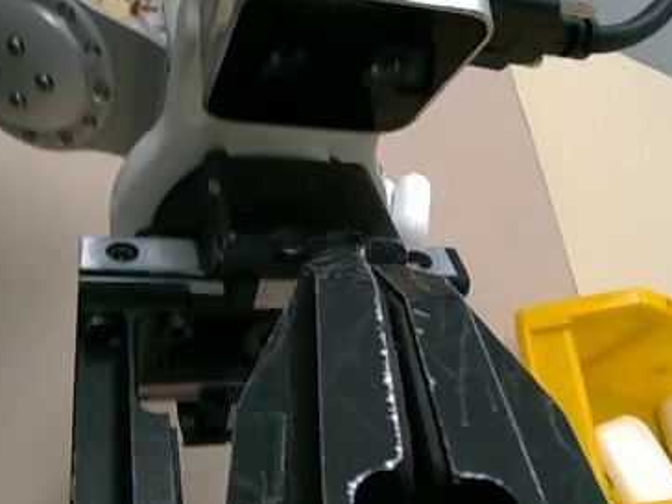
1. Please report the distance between the lens and the spot at pixel <202, 384>. Measure in cm.
13.8cm
2. Does the spot at pixel <420, 285> lie farther from the camera than the spot at pixel <595, 148>? (yes/no)
no
3. Depth estimate for the spot at pixel <536, 176>, please. Measure in cm.
52.2cm
